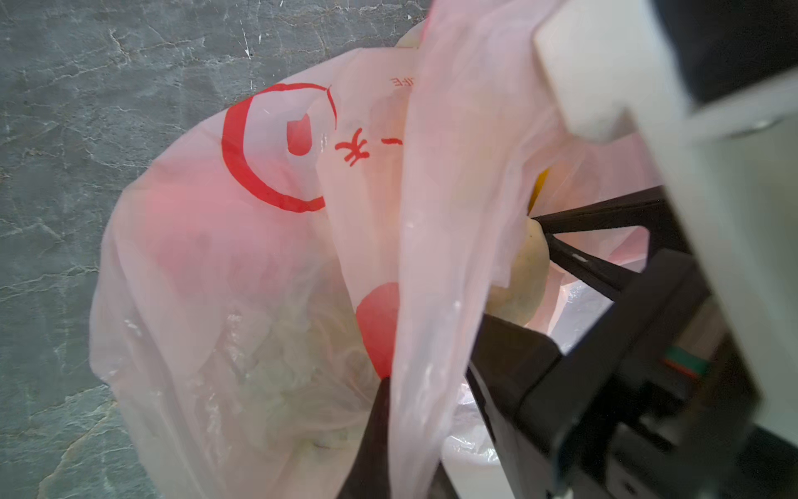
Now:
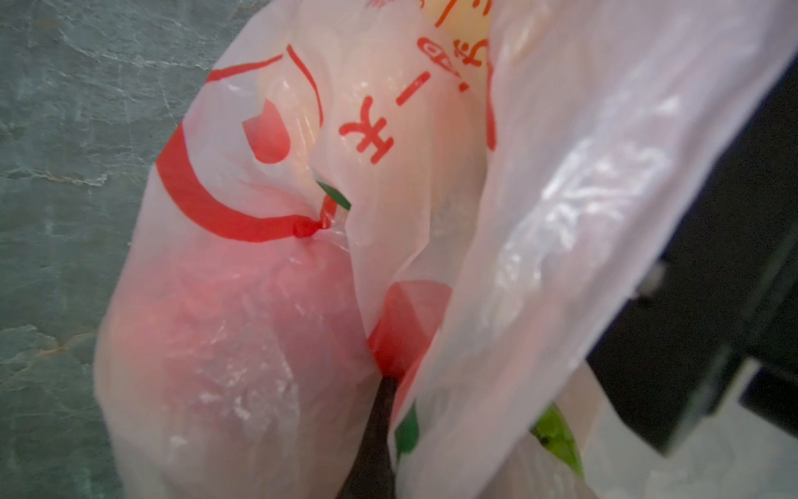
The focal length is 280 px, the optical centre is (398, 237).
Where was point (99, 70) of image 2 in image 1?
[121, 178]
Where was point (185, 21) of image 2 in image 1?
[182, 124]
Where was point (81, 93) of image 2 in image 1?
[111, 199]
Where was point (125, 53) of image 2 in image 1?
[139, 160]
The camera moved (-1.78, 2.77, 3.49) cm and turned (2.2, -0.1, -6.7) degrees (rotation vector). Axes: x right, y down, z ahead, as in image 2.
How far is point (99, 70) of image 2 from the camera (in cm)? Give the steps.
Match in image 1: (121, 178)
Lens distortion: small, but non-square pixels can throw off triangulation
Estimated depth ~ 12.9 cm
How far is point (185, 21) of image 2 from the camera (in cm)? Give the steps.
Match in image 1: (182, 124)
Lens distortion: small, but non-square pixels can throw off triangulation
Estimated depth ~ 13.9 cm
